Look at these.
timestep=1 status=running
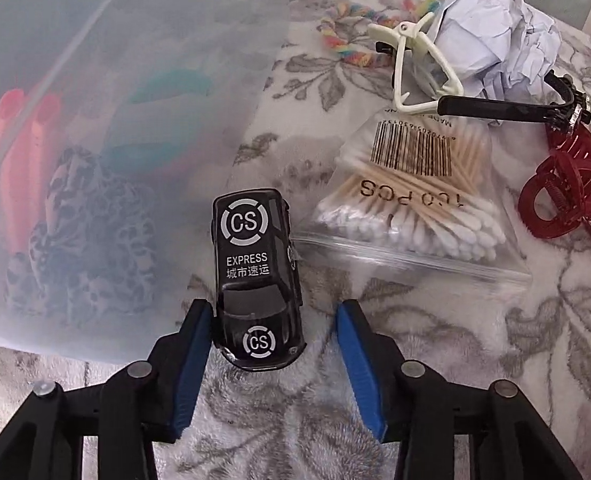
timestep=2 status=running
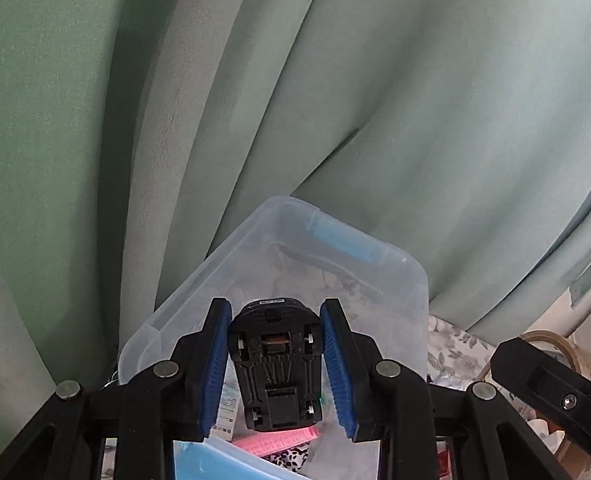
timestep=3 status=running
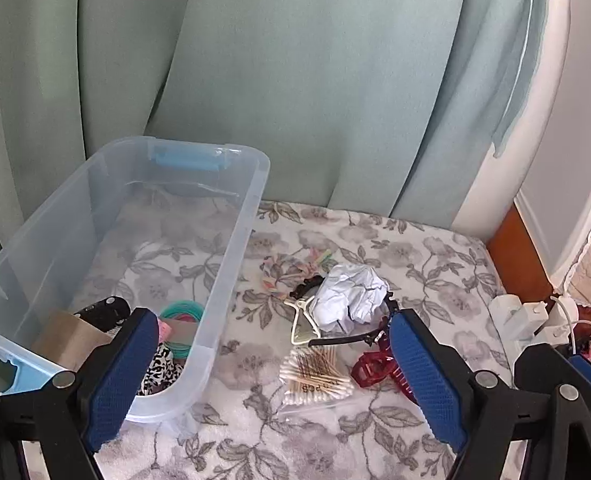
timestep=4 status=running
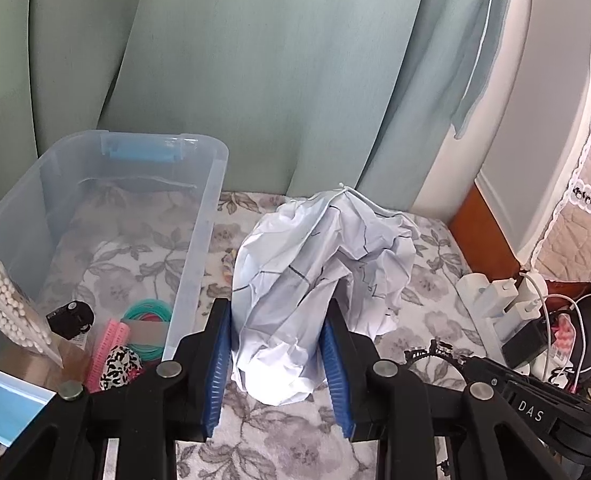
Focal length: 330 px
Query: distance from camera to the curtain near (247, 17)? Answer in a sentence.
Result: I'd estimate 30.2 cm.
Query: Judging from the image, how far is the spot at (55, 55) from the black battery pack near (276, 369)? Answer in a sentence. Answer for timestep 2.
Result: It comes to 23.7 cm.
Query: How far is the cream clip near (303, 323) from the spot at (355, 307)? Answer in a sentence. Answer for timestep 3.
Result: It comes to 6.4 cm.
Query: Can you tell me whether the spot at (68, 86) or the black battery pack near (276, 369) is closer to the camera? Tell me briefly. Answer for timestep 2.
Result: The black battery pack near (276, 369), it seems.
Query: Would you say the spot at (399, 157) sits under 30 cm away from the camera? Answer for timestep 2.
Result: No
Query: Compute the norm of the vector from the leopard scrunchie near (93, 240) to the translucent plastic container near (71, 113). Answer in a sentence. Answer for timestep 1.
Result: I get 4.5 cm.
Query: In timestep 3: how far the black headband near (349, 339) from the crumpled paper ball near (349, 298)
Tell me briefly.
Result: About 4.5 cm apart.
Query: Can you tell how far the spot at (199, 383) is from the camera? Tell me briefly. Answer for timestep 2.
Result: Looks like 7.7 cm.
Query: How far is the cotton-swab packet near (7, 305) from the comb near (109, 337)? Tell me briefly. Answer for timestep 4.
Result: approx 13.1 cm
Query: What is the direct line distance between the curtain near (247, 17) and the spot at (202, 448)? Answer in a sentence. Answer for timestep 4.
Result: That's roughly 44.8 cm.
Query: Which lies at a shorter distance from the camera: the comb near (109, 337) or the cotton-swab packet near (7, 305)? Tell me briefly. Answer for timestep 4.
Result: Looks like the cotton-swab packet.
